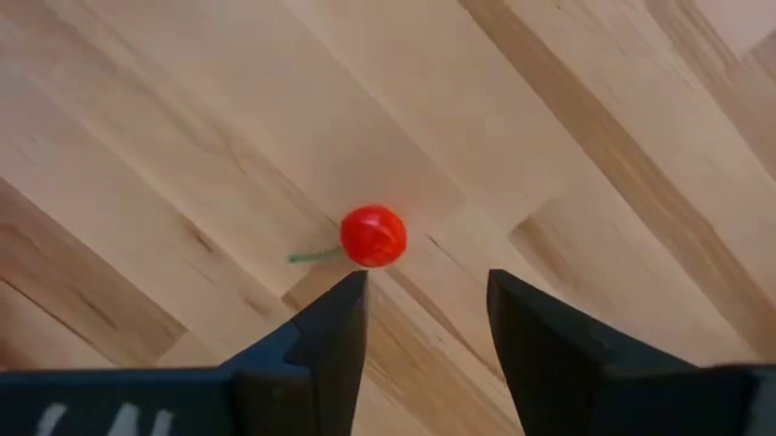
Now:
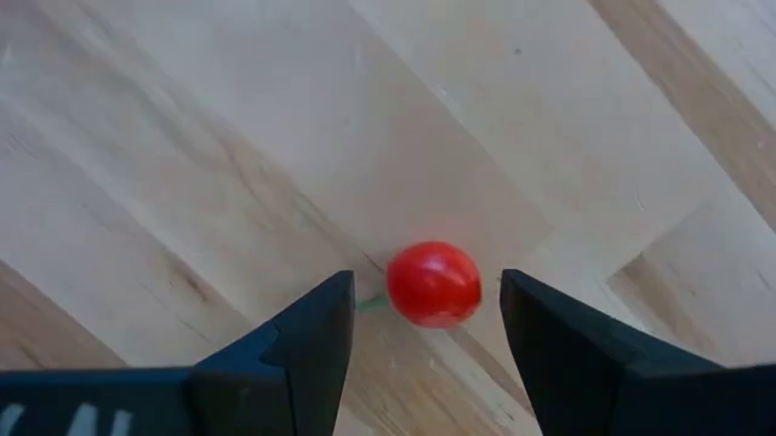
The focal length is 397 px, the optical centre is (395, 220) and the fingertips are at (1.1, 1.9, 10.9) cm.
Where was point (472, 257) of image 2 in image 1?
[401, 217]
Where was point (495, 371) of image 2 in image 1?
[423, 300]
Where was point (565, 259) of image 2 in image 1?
[475, 220]
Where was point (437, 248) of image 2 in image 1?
[375, 209]
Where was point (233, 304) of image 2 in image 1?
[231, 255]
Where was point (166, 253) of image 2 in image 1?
[179, 215]
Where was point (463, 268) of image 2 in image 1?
[395, 225]
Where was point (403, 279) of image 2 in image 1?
[351, 232]
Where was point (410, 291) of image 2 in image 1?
[357, 241]
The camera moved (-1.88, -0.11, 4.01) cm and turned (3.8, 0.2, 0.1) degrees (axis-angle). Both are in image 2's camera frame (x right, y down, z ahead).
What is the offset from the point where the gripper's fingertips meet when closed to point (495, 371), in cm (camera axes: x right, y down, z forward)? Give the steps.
Match in image 1: (423, 300)
Lens distortion: small
Without the rotation = (423, 300) rotated by (-3.8, -0.2, -0.1) degrees = (422, 328)
Parallax in x = 422 − 495 = -73 px
Pixels from centre = 422 − 395 = 27 px
Depth = (focal length × move right − pixels from centre × move ahead) / parallax = (397 × (-1.88) − 27 × 4.01) / (-73) = (-746.36 − 108.27) / (-73) = -854.63 / (-73) = 11.7 cm
Right of the camera = (x − centre x) × depth / focal length = (495 − 395) × 11.7 / 397 = 2.9 cm
Down from the camera = (y − centre y) × depth / focal length = (371 − 220) × 11.7 / 397 = 4.5 cm
From the fingertips = (right, down, depth) − fingertips = (2.9, 4.5, 11.7) − (1.1, 1.9, 10.9) = (1.8, 2.6, 0.8) cm
Is that point where the fingertips would close? no
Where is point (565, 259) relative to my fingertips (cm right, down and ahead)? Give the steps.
Match in image 1: (475, 220)
Lens distortion: small
Without the rotation = (475, 220) rotated by (-3.8, -0.2, -0.1) degrees = (474, 246)
Parallax in x = 474 − 565 = -91 px
Pixels from centre = 474 − 395 = 79 px
Depth = (focal length × move right − pixels from centre × move ahead) / parallax = (397 × (-1.88) − 79 × 4.01) / (-91) = (-746.36 − 316.79) / (-91) = -1063.15 / (-91) = 11.7 cm
Right of the camera = (x − centre x) × depth / focal length = (565 − 395) × 11.7 / 397 = 5.0 cm
Down from the camera = (y − centre y) × depth / focal length = (259 − 220) × 11.7 / 397 = 1.1 cm
From the fingertips = (right, down, depth) − fingertips = (5.0, 1.1, 11.7) − (1.1, 1.9, 10.9) = (3.9, -0.8, 0.8) cm
Is that point where the fingertips would close? maybe
